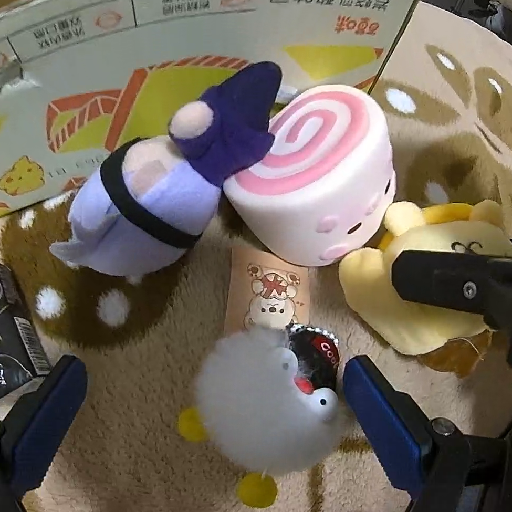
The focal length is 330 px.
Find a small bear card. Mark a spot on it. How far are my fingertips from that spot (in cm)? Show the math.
Where the fingertips would meet: pixel (214, 352), depth ≈ 13.1 cm
Small bear card: pixel (270, 293), depth ≈ 14.8 cm
Forward = object depth - fingertip depth = 14.8 - 13.1 = 1.7 cm
Right of the fingertips ≈ 2.6 cm
Down from the fingertips ≈ -2.3 cm
Straight-line distance = √(forward² + right² + down²) = √(1.7² + 2.6² + (-2.3)²) = 3.9 cm
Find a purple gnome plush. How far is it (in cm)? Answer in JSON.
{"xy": [162, 198], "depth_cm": 10.6}
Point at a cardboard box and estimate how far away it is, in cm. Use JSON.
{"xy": [135, 51], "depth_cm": 9.4}
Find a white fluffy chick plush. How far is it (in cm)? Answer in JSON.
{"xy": [262, 419], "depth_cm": 10.3}
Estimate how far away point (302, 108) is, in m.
0.125
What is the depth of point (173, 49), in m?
0.097
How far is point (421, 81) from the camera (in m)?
0.204
